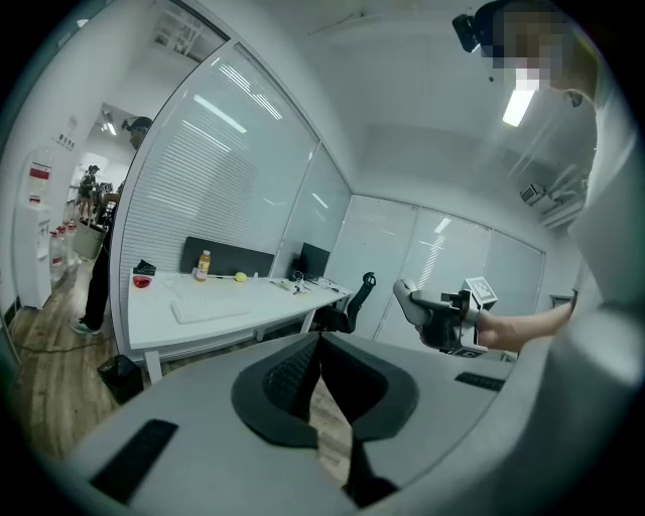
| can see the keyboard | Yes |
